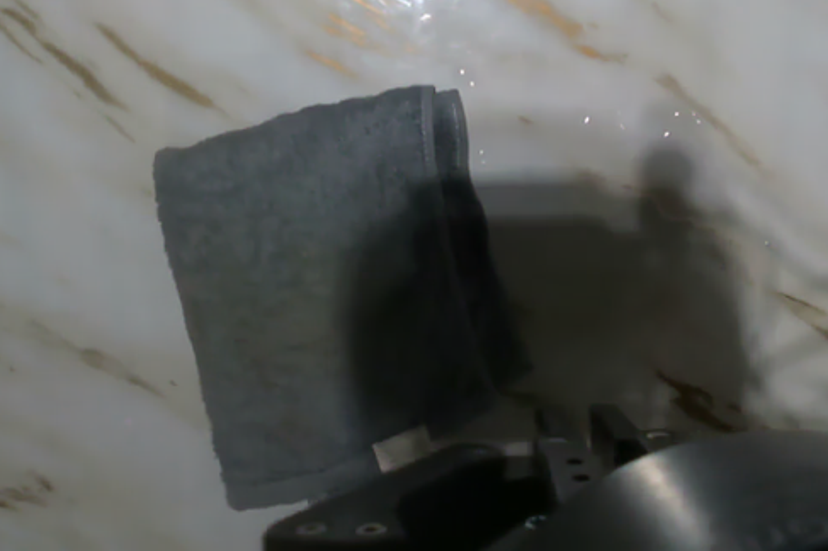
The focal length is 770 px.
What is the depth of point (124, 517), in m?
0.457
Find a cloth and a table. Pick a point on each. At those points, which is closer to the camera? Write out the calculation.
Cloth: at (310, 279), depth ~ 38.2 cm
Table: at (29, 364), depth ~ 43.2 cm
Compare the depths: 38.2 < 43.2
Answer: cloth
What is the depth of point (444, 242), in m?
0.397
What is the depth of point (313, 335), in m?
0.389
